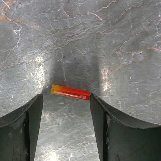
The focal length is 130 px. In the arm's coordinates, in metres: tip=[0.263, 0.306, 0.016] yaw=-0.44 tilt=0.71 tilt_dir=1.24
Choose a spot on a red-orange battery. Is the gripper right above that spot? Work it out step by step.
Red-orange battery: at (70, 92)
Where the gripper would land: (65, 97)
Gap right in the picture: about 0.005 m
Gap up in the picture: about 0.007 m
Picture right, in the arm's axes = (cos(yaw), sin(yaw)) = (cos(-0.44), sin(-0.44)) = (0.905, -0.426)
Picture up, in the arm's axes = (-sin(yaw), cos(yaw)) = (0.426, 0.905)
Move = gap right * picture right + gap up * picture up = 0.005 * (0.905, -0.426) + 0.007 * (0.426, 0.905) = (0.008, 0.004) m
New position = tip + move = (0.263, 0.306) + (0.008, 0.004) = (0.271, 0.310) m
Distance to move = sqrt(0.008^2 + 0.004^2) = 0.009 m
Lined up (within 0.02 m)? 0.009 < 0.02, so yes
